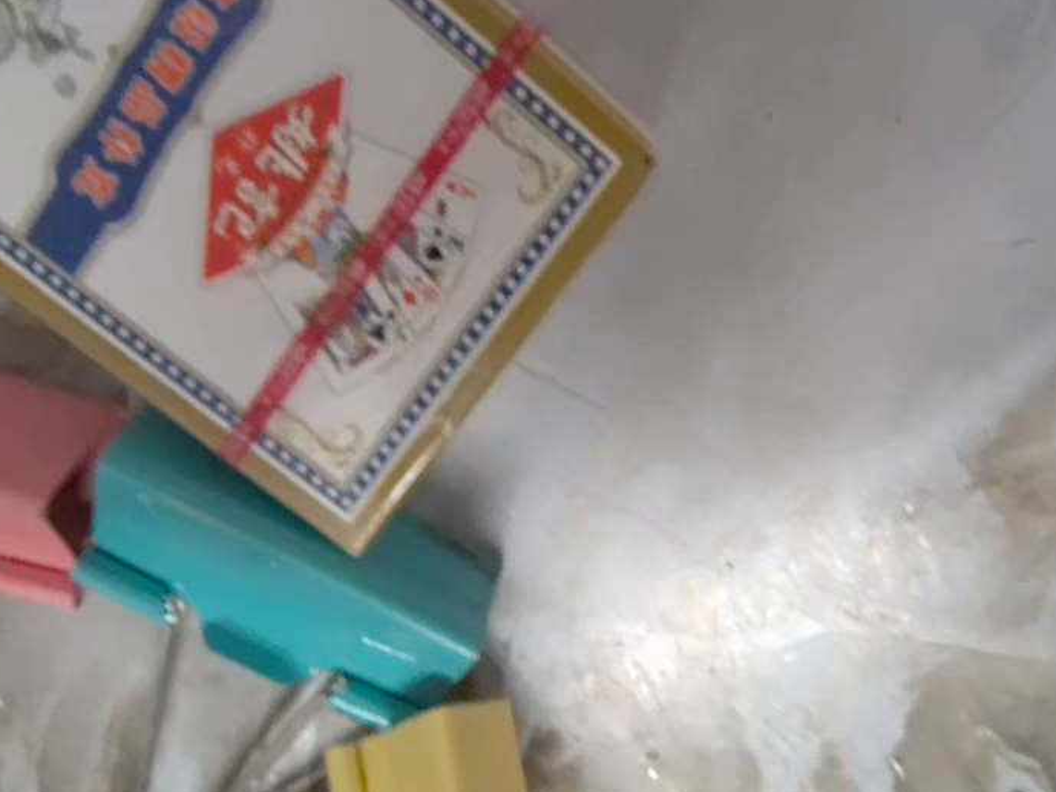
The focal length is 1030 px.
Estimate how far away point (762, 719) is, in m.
0.153
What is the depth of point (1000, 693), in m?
0.152
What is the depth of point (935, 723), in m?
0.153
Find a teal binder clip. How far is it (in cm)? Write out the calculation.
Location: (203, 547)
Edges: (95, 477), (473, 664)
Size in the image = √((473 − 95)² + (664 − 477)²) = 422 px
Physical size ≈ 5.1 cm
Distance = focal length × physical size ÷ size in the image = 1030 × 5.1 ÷ 422 = 12.4 cm
